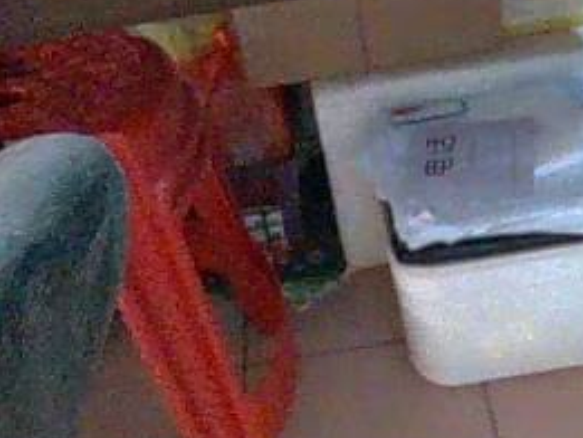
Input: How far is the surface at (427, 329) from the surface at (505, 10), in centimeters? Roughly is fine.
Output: about 39 cm
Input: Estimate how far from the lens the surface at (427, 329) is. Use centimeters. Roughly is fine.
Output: about 101 cm
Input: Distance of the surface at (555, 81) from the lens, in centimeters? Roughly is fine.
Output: about 104 cm
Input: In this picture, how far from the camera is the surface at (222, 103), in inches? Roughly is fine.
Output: about 43 in
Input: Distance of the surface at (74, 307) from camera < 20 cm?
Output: yes
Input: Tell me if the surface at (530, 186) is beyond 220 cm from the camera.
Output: no
